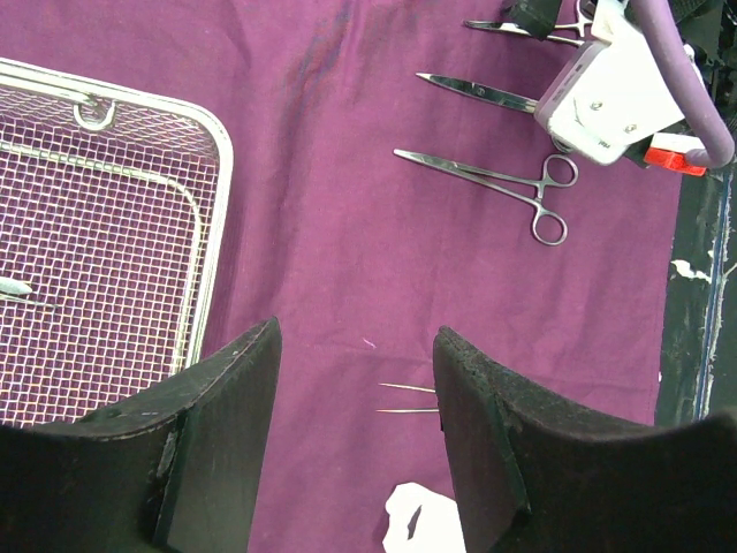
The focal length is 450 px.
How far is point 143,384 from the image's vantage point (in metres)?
0.263

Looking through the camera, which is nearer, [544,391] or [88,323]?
[544,391]

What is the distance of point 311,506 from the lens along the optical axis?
28.2 centimetres

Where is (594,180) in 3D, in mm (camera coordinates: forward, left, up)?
(336, -177, 74)

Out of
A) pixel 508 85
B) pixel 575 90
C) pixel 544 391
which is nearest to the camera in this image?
pixel 544 391

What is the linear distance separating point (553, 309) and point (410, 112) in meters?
0.172

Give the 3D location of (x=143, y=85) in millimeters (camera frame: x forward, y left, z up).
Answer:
(268, 130, 116)

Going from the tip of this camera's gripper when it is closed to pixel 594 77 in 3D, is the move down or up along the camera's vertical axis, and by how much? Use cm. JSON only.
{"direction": "up", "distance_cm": 10.4}

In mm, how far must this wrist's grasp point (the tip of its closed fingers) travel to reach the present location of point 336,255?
147

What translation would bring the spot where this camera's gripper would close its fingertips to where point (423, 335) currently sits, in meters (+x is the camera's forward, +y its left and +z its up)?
(0.153, -0.044, -0.019)

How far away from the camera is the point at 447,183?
31.1 cm

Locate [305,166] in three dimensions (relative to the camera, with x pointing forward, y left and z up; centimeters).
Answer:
(28.7, 3.4, 7.2)

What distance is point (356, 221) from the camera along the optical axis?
0.295 meters

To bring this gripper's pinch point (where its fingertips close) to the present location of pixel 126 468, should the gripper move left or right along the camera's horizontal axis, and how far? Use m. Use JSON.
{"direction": "left", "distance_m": 0.026}

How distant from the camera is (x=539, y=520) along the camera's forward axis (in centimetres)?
6.4

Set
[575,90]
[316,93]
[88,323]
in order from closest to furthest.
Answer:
[575,90]
[88,323]
[316,93]

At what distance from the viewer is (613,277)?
1.107 ft

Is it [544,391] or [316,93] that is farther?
[316,93]

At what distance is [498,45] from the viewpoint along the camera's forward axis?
0.322 m

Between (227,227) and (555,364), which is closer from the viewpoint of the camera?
(227,227)

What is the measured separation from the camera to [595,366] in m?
0.331

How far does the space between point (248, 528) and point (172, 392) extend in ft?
0.156

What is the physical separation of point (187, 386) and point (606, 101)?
200 mm

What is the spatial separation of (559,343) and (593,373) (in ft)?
0.121

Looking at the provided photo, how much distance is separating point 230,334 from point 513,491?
224mm

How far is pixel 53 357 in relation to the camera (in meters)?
0.253

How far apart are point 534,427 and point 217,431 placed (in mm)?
58
